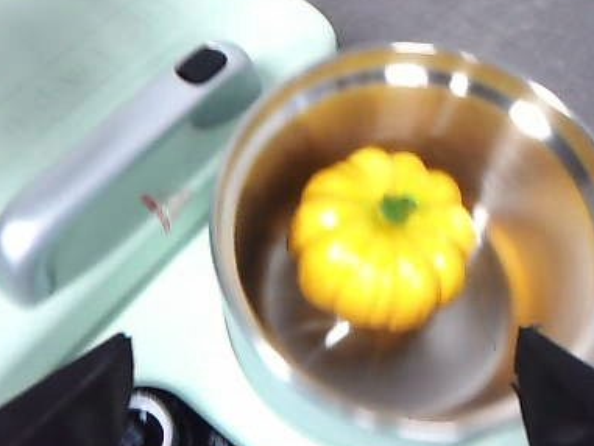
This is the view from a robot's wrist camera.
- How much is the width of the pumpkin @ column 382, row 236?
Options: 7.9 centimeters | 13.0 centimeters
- 7.9 centimeters
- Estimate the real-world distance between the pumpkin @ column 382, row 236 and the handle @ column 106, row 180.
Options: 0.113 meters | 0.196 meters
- 0.113 meters
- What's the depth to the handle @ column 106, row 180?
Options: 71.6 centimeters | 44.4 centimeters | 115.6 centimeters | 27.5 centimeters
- 27.5 centimeters
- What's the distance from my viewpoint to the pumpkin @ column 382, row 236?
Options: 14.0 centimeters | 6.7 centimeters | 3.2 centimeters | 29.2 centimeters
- 29.2 centimeters
